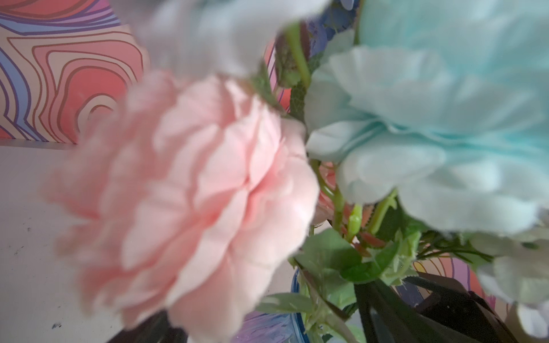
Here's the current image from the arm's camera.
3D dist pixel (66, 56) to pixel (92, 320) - 0.390 meters.
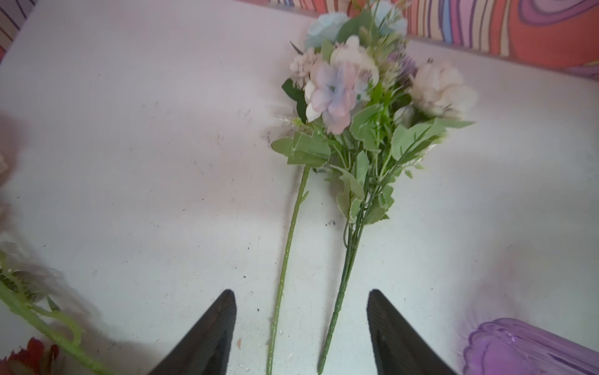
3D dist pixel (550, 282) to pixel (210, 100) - 0.474 meters.
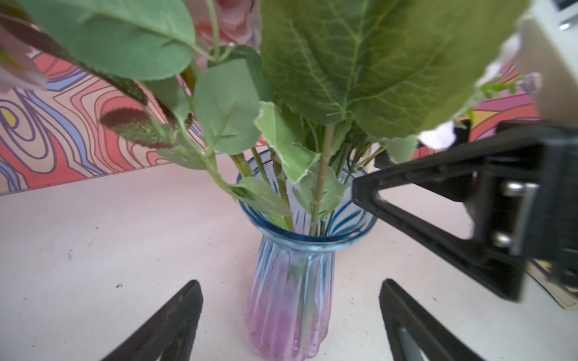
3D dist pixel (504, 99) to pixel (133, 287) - 0.795 meters.
